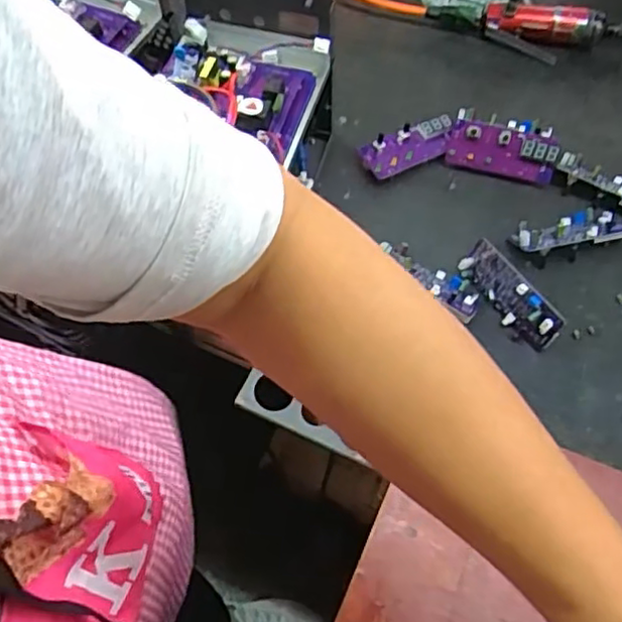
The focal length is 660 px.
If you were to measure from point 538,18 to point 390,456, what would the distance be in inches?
28.07

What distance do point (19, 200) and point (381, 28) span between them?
2.458ft

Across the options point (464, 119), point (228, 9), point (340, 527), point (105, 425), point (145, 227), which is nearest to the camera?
point (145, 227)

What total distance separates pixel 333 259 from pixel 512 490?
4.64 inches

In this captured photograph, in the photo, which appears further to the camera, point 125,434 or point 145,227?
point 125,434

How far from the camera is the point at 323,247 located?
0.905 feet

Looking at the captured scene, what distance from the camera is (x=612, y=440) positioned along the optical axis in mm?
571

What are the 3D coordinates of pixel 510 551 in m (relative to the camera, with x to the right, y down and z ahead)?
(0.081, 0.098, 0.268)

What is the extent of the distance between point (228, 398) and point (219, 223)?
3.396 ft

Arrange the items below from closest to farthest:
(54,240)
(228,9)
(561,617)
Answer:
(54,240), (561,617), (228,9)

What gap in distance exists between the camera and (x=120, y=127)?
0.690 feet

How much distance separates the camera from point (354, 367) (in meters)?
0.278

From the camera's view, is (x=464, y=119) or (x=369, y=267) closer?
(x=369, y=267)

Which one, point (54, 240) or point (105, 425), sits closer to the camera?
point (54, 240)

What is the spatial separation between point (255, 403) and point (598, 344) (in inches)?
13.08

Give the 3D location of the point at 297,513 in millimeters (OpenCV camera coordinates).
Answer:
(-22, 344, 1124)

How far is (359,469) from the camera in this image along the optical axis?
44.76 inches

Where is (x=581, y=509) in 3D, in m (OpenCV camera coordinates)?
(0.110, 0.081, 0.268)

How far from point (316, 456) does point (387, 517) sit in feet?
2.170

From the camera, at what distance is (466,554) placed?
0.495 meters

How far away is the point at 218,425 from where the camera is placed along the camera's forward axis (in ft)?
4.175

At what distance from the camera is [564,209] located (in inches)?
27.81

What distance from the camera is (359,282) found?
0.275 m
